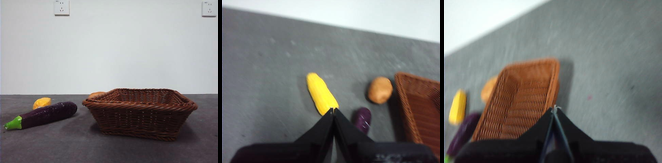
How far should the hand move laterally to line up with the basket seen at 526,98, in inches? Just the number. Positive means right.
-3.0
How far from the camera would you say the basket seen at 526,98 is, in inches? Just the number.
15.8
